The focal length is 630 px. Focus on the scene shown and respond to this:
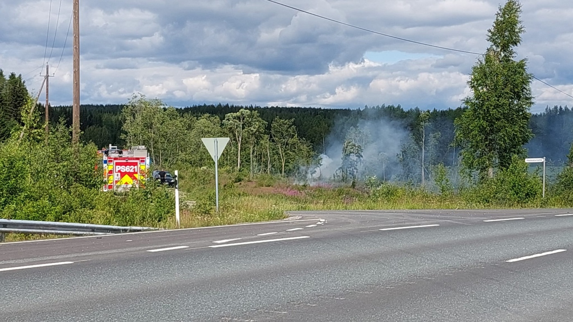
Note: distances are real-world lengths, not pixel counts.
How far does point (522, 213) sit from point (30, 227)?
1751 cm

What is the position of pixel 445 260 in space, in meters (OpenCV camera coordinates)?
(2.73, 1.72, 10.94)

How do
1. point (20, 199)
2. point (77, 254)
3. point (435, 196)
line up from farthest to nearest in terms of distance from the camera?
point (435, 196), point (20, 199), point (77, 254)

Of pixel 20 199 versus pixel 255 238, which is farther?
pixel 20 199

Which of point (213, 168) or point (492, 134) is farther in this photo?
point (213, 168)

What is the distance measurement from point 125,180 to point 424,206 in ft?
48.1

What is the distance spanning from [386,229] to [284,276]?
745cm

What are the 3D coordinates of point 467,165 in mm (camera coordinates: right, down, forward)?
(13022, 338, 45656)

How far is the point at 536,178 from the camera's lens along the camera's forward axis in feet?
108

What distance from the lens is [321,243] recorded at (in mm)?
12953

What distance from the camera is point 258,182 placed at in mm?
61969

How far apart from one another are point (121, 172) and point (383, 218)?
13.2 meters

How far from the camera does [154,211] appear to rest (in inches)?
739

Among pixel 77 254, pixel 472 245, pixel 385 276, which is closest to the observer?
pixel 385 276

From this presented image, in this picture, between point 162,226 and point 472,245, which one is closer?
point 472,245

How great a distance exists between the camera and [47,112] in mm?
58688

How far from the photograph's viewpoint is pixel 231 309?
711 cm

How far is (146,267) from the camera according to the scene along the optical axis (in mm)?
9719

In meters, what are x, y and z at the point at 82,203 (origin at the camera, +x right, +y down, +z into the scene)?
(-5.97, 1.25, 18.58)

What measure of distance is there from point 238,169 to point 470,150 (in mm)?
36287

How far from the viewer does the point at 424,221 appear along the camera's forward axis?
19.2m

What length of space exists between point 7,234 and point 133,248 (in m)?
3.61

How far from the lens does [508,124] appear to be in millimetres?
43812
